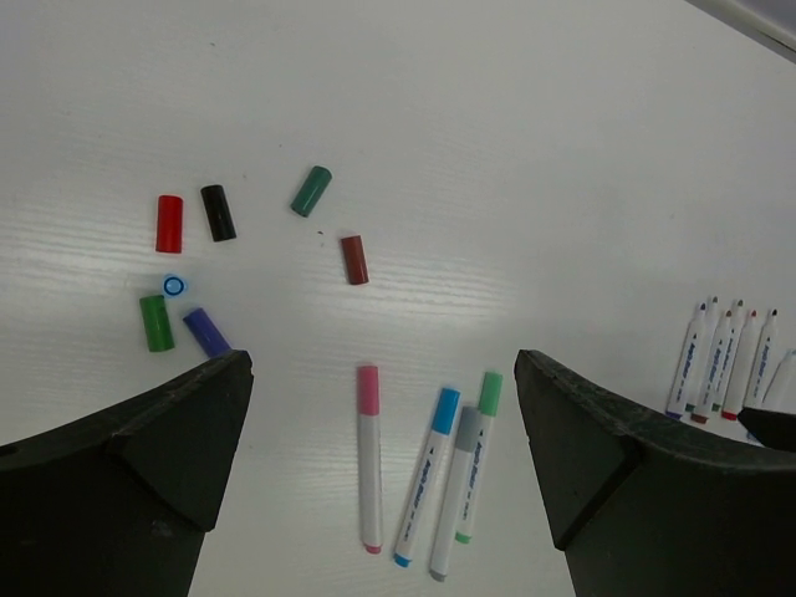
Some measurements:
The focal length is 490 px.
Q1. If I wanted my jaws lined up with the white pen at (x=449, y=398), how far would I slide sideways?
Options: right: 3.9 centimeters | left: 3.9 centimeters
A1. right: 3.9 centimeters

Q2. How deep is the white pen at (x=449, y=398) relative to the fingertips, in the gripper's pointing direction?
Options: 22.0 centimeters | 13.2 centimeters | 4.8 centimeters | 8.0 centimeters
A2. 8.0 centimeters

Q3. Quick one: fingertip distance to the green cap at (x=493, y=379)?
Options: 12.3 centimeters | 21.9 centimeters | 69.3 centimeters | 39.0 centimeters
A3. 21.9 centimeters

